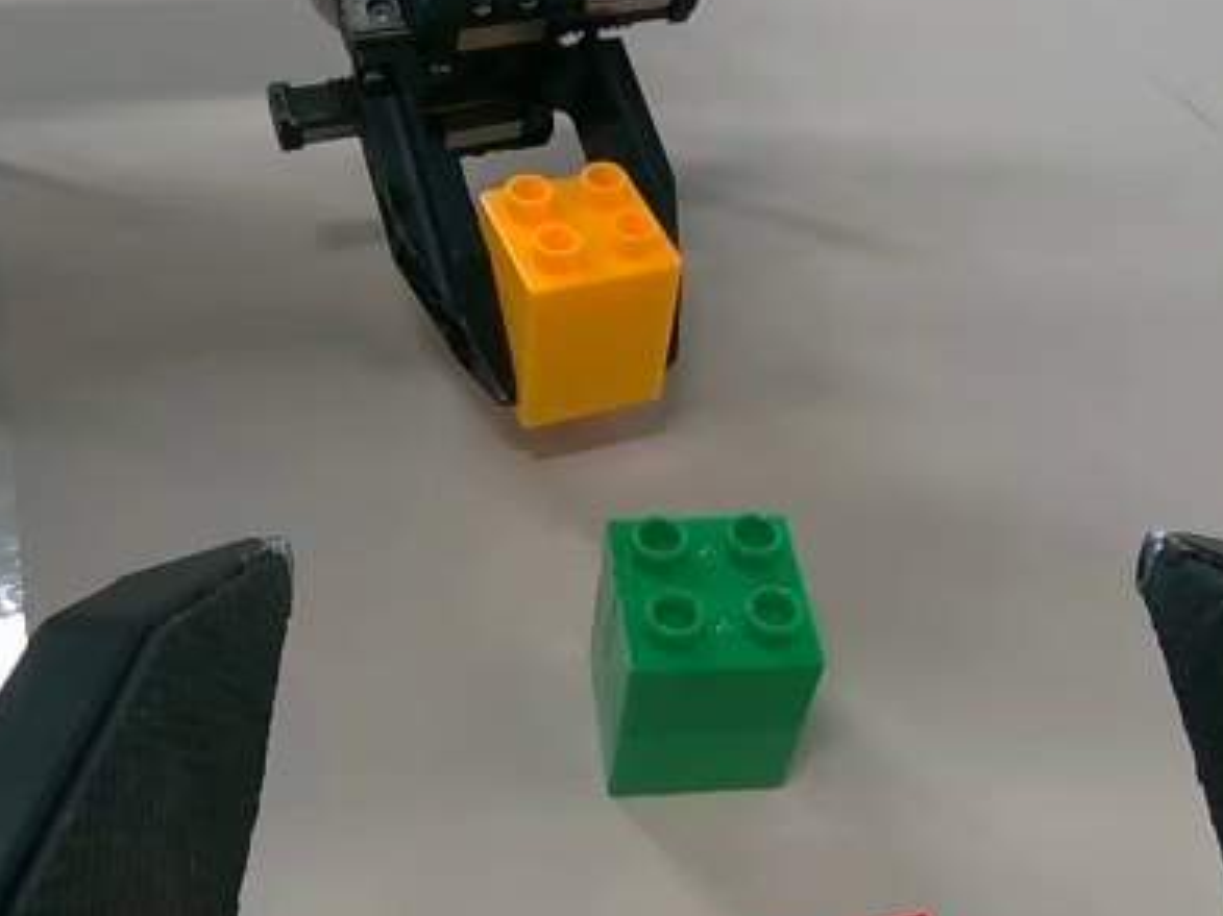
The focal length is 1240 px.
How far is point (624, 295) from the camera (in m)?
0.238
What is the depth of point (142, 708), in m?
0.071
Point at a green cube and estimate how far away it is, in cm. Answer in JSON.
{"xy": [711, 654], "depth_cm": 19.2}
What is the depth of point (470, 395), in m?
0.281
